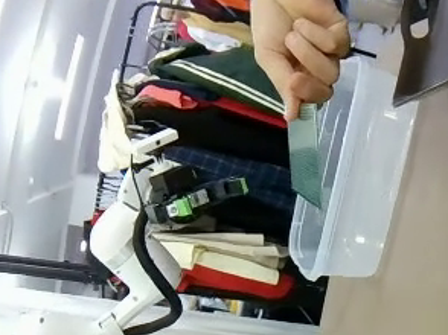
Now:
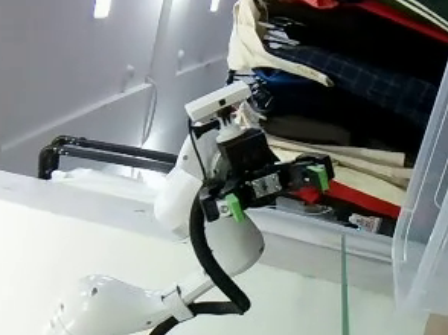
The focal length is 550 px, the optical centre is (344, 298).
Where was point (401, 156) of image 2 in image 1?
[260, 236]
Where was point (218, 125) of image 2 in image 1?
[152, 163]
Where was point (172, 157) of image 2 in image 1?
[49, 263]
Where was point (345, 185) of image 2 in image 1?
[212, 268]
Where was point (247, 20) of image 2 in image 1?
[117, 125]
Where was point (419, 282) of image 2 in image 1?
[323, 244]
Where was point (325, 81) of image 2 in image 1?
hidden
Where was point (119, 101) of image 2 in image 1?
out of view
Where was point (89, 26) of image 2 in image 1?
out of view
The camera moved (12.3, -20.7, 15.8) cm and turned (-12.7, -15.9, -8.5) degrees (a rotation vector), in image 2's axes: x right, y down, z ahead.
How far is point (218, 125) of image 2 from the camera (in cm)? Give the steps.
Same point in image 1: (152, 163)
Lens distortion: too large to triangulate
Depth: about 62.5 cm
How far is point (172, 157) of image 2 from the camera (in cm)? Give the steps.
Same point in image 1: (49, 263)
Lens distortion: too large to triangulate
Depth: about 212.7 cm
